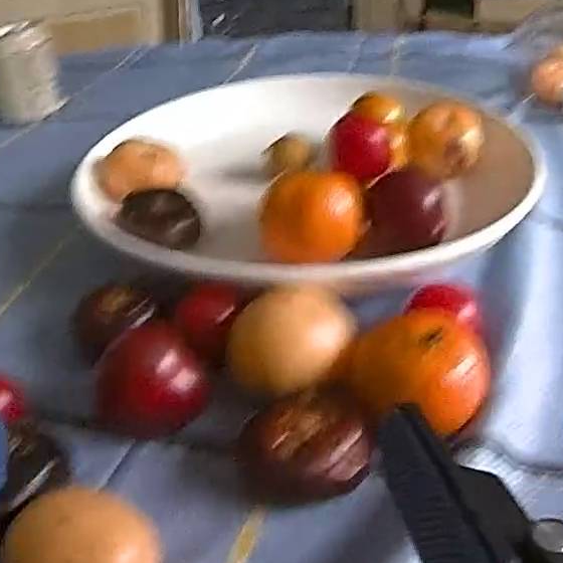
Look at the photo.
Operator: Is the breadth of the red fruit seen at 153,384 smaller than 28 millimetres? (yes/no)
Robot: No
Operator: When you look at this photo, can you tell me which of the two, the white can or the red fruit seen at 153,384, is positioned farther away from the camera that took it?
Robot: Probably the white can.
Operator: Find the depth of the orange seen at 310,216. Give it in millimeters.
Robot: The depth is 259 millimetres.
